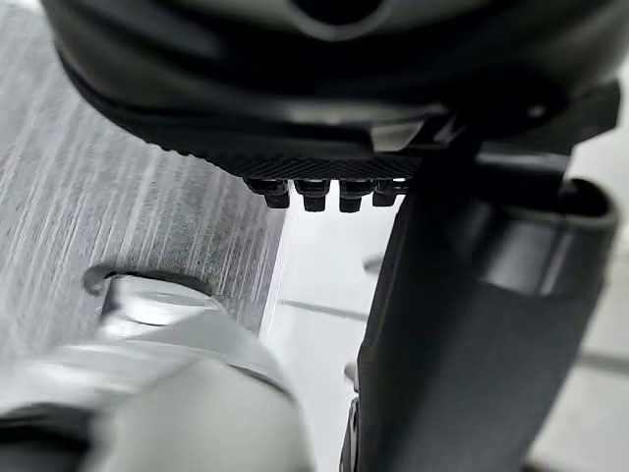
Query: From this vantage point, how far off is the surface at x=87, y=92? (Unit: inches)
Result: 2.2 in.
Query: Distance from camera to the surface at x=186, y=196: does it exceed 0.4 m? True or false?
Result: True.
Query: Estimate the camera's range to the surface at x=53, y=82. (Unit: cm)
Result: 53.2 cm.
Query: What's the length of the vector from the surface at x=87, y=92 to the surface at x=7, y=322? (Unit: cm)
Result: 67.5 cm.
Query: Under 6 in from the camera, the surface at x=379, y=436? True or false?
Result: True.
